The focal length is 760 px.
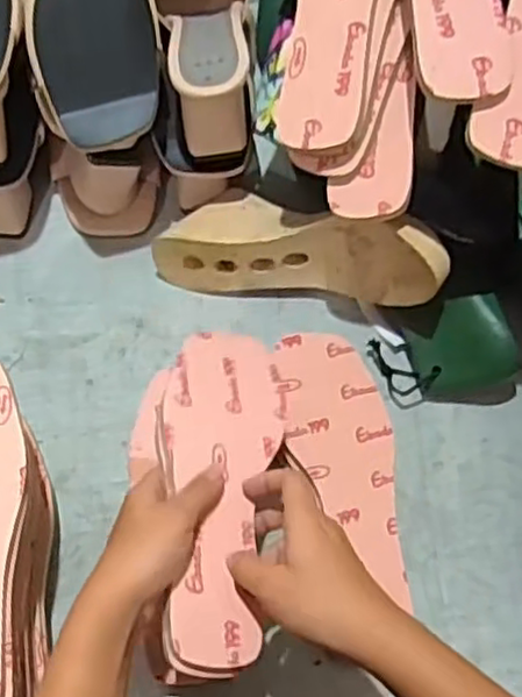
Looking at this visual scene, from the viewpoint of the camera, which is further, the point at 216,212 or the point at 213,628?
the point at 216,212

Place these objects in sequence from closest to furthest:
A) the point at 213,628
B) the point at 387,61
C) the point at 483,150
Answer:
1. the point at 213,628
2. the point at 483,150
3. the point at 387,61

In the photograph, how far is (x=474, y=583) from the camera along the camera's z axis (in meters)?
0.556

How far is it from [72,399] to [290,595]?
29.2 cm

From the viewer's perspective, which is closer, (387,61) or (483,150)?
(483,150)

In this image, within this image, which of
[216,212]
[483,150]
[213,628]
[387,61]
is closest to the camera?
[213,628]

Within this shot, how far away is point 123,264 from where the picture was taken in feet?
2.215

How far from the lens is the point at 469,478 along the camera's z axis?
0.598 m

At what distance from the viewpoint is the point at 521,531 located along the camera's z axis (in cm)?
57.6

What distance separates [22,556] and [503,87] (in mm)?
416

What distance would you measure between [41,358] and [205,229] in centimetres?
16.9

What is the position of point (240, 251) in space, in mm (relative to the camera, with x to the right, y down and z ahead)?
(-18, -73, 628)

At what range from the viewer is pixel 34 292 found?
0.660 m

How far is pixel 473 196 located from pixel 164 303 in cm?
25.6

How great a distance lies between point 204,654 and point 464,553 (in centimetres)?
24.1

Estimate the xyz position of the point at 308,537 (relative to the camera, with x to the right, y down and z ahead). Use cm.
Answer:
(2.6, 10.4, 41.1)

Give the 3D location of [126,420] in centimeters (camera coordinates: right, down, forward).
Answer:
(-10.9, 5.9, 60.5)

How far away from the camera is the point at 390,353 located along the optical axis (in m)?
0.640

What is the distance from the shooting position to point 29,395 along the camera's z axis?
612 mm

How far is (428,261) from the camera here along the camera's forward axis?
564 mm

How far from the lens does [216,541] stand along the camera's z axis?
454mm

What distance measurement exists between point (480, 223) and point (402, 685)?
0.363 m

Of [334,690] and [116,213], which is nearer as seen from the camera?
[334,690]
